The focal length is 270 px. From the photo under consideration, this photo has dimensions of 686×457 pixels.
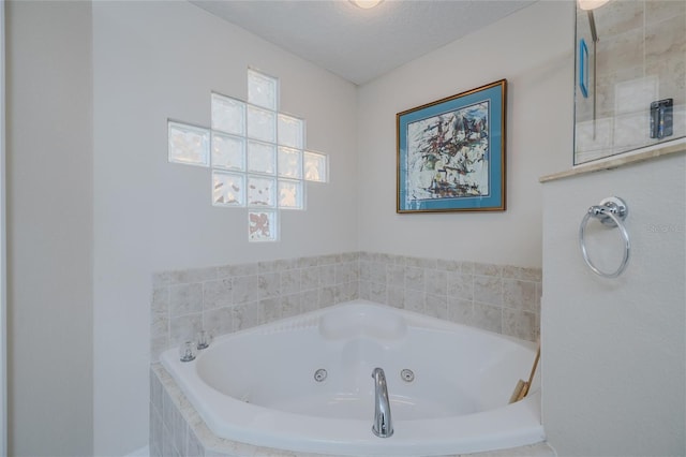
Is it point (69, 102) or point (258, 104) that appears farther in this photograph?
point (258, 104)

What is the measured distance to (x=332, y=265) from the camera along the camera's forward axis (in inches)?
86.3

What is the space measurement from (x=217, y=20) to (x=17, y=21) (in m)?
0.85

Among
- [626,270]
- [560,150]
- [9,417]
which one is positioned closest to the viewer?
[626,270]

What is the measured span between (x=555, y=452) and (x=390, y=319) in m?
1.23

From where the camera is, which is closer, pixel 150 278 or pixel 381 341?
pixel 150 278

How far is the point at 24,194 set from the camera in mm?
1077

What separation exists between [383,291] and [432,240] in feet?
1.91

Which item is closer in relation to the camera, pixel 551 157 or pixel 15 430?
pixel 15 430

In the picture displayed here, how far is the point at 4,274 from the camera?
3.34ft

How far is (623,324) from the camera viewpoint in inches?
25.7

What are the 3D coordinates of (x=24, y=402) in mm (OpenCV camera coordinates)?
(-1273, 695, 1084)

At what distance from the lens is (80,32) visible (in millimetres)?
1203

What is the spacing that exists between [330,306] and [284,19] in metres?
1.94

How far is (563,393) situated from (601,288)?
346 millimetres

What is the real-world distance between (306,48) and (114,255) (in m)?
1.70

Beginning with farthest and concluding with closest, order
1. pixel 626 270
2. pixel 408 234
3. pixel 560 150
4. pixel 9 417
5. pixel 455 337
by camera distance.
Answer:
1. pixel 408 234
2. pixel 455 337
3. pixel 560 150
4. pixel 9 417
5. pixel 626 270

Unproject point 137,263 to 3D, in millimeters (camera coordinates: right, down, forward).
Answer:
(-1014, 172, 1341)

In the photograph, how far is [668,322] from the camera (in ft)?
1.89

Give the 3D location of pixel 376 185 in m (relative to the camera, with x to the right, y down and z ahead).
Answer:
(0.28, -0.36, 2.27)

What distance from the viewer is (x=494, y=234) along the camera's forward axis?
1.66m

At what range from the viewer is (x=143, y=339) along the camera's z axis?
135cm

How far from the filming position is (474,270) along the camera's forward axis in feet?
5.68
